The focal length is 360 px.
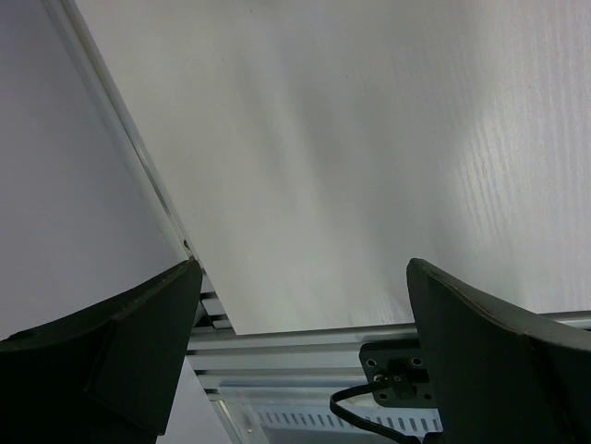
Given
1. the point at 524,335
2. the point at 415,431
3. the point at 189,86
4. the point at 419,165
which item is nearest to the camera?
the point at 524,335

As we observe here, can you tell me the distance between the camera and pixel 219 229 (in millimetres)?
324

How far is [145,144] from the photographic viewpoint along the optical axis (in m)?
0.31

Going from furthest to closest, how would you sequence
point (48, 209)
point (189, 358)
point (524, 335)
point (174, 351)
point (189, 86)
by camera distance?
point (189, 358), point (48, 209), point (189, 86), point (174, 351), point (524, 335)

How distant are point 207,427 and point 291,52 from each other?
42.0cm

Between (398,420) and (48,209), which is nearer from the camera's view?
(48,209)

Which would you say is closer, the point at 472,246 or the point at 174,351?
the point at 174,351

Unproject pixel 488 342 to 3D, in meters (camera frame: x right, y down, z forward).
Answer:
(0.040, 0.025, 0.076)

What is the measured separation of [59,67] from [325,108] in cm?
26.3

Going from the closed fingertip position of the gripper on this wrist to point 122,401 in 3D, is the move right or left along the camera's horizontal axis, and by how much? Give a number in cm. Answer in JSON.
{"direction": "left", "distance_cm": 4.7}

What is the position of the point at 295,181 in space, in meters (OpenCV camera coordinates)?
(-0.003, -0.032, 0.279)

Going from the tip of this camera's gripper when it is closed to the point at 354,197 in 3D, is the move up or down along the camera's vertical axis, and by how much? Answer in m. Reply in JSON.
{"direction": "up", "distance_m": 0.038}

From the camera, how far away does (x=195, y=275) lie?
0.485 feet

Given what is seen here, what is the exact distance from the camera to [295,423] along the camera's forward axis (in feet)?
1.33

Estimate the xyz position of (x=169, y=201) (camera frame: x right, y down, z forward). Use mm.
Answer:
(-127, -21, 349)

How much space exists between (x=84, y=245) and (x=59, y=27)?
197 millimetres

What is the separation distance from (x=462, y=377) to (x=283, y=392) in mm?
334

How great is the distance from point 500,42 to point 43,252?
1.192 feet

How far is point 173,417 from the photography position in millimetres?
388

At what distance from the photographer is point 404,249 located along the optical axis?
0.27m

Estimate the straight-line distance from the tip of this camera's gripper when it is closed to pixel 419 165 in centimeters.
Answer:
13.7

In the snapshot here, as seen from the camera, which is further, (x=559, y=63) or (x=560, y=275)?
(x=560, y=275)

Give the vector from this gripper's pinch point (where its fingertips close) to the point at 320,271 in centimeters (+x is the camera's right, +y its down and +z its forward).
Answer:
(1.7, 2.2, 15.8)

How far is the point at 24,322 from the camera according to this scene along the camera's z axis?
0.910 feet

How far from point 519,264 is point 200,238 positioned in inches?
10.26

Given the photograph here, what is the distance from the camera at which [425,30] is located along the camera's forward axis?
0.687 feet

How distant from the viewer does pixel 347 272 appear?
29.9 cm
